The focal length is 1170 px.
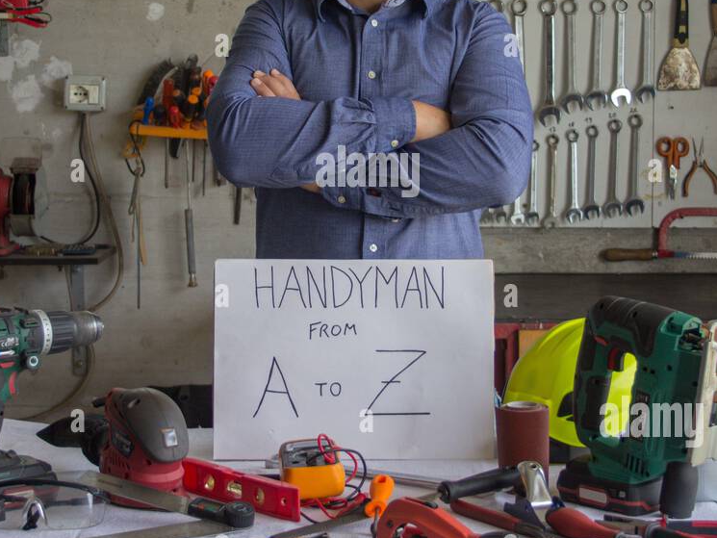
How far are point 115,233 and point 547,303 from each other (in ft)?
4.99

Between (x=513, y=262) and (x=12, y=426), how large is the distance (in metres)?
2.35

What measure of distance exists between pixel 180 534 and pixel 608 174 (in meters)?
2.78

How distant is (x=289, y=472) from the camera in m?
1.69

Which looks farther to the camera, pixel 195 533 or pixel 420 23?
pixel 420 23

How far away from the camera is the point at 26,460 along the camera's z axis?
176 centimetres

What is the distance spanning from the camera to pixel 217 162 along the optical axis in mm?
2158

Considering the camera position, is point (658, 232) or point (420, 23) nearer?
point (420, 23)

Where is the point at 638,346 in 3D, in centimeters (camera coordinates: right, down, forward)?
(40, 11, 167)

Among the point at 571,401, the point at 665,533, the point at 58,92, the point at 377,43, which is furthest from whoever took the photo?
the point at 58,92

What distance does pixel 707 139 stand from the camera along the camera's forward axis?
3.99 metres

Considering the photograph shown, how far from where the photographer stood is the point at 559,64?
400 centimetres

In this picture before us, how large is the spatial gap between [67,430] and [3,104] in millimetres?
2382

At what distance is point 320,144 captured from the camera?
2.06m

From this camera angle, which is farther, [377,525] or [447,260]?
[447,260]

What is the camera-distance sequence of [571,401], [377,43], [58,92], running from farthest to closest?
[58,92], [377,43], [571,401]

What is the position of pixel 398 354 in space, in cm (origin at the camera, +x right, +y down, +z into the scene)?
(6, 14, 186)

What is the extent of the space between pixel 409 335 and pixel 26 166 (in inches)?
98.9

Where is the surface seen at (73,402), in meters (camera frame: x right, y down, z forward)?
(-1.00, 0.47, 4.13)

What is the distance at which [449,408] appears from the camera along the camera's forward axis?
1.86 metres

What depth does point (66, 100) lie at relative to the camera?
3971 mm

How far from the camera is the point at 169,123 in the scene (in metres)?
3.91

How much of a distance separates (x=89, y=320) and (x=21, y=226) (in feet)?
6.95
